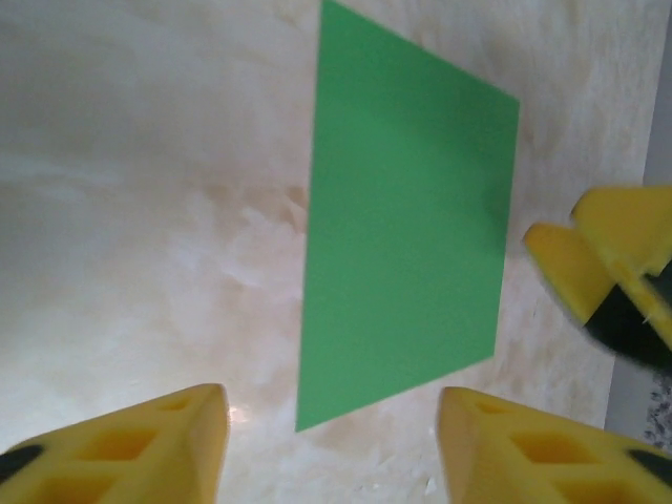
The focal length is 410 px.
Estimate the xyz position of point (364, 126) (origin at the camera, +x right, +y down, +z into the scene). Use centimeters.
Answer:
(1.7, -6.2, 19.9)

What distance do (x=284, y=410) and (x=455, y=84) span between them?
0.205 m

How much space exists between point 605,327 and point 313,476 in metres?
0.182

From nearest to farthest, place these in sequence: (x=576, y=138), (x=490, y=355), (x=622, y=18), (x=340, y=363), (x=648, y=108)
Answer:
(x=340, y=363), (x=490, y=355), (x=576, y=138), (x=622, y=18), (x=648, y=108)

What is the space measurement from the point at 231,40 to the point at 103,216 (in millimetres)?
78

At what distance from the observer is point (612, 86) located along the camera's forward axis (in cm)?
44.1

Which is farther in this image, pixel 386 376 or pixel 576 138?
pixel 576 138

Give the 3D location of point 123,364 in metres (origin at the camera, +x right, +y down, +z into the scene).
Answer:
(-0.069, 0.037, 0.137)

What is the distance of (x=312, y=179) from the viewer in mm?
182

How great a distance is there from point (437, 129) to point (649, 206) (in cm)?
12.6

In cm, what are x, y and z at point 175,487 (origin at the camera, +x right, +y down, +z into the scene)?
(-2.5, 3.7, 6.6)

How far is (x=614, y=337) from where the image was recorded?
23.2 cm

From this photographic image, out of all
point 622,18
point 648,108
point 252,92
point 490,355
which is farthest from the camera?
point 648,108

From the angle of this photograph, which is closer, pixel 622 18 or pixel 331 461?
pixel 331 461

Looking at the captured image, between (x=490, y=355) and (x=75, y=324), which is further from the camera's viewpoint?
(x=490, y=355)

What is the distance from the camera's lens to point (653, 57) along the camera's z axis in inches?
21.13

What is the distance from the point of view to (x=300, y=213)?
0.180 m

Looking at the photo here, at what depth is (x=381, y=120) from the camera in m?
0.207

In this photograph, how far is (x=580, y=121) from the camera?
0.391m

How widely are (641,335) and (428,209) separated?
12.8 centimetres

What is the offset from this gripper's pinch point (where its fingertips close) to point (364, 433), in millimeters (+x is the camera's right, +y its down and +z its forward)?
(19, 64, 134)

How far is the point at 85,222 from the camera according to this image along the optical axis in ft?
0.410

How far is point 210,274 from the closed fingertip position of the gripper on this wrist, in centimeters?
8.1

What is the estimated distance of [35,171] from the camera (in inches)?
4.53

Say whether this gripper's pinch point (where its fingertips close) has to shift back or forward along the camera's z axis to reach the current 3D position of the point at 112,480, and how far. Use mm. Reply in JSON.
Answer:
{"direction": "back", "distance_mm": 35}

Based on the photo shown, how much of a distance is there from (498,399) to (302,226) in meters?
0.115

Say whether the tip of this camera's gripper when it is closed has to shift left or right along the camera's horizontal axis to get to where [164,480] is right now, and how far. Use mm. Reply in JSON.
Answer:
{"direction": "left", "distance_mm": 26}
